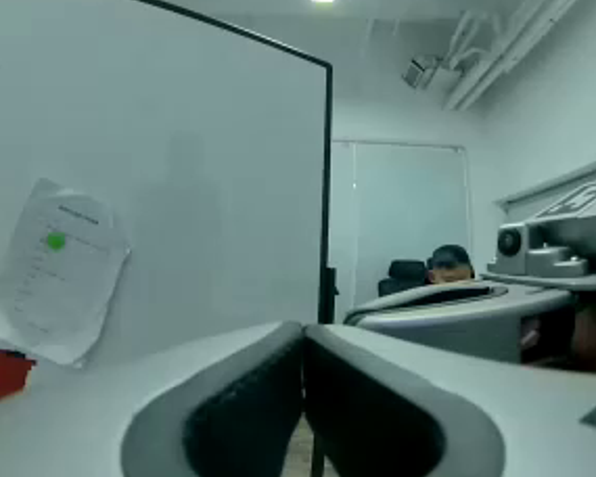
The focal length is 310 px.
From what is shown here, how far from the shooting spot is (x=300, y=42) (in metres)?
2.869

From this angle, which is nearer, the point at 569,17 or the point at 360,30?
the point at 569,17

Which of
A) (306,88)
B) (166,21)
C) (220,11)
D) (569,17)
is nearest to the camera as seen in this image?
(166,21)

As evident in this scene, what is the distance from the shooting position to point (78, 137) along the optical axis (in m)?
0.494

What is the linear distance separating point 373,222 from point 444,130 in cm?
129.4

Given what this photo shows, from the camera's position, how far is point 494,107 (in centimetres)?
282.9

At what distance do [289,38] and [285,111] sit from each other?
2779mm

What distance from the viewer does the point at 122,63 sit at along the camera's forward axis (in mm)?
528

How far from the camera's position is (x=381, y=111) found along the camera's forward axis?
2.968m

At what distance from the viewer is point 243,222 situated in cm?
65.9

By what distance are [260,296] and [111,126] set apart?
45.2cm

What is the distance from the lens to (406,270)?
2.664 m

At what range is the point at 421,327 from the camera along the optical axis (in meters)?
0.133

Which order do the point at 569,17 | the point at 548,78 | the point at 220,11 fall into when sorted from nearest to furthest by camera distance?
the point at 569,17 < the point at 548,78 < the point at 220,11

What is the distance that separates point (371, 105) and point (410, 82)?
551 mm

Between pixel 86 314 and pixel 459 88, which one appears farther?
pixel 459 88

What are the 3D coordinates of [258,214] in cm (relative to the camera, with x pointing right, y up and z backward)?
(-8.6, 5.0, -67.5)

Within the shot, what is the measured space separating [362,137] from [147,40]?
2627mm

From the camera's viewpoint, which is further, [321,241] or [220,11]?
[220,11]

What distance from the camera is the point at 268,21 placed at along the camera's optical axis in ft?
9.295

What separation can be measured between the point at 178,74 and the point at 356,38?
3042 mm

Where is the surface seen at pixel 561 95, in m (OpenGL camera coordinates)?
(2.204, 1.073, -1.970)

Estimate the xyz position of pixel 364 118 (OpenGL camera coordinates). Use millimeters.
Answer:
(678, 1187, -2948)
